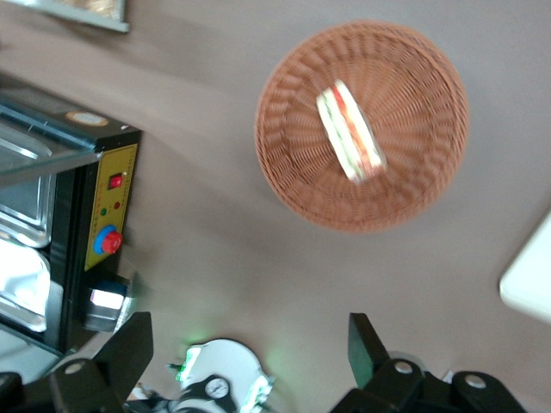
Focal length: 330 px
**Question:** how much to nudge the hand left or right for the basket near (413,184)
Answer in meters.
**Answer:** Right by 0.221m.

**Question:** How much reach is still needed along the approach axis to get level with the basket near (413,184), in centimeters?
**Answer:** 35.3cm.

